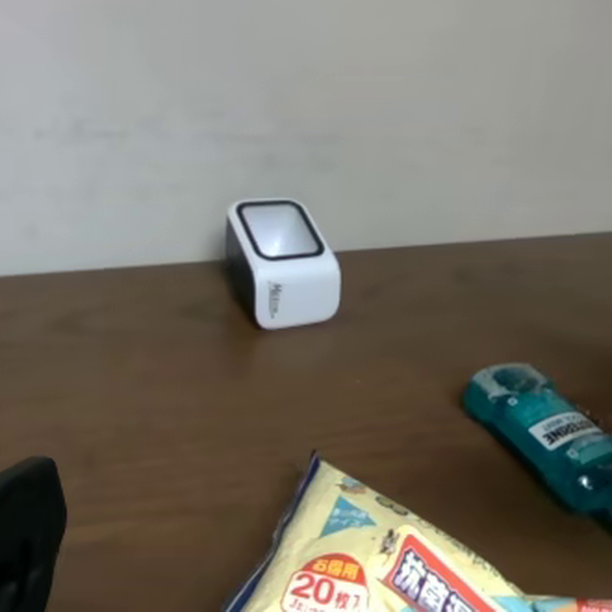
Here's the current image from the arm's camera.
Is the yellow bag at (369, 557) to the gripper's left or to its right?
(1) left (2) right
2

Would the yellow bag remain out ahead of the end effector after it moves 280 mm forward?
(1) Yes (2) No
2

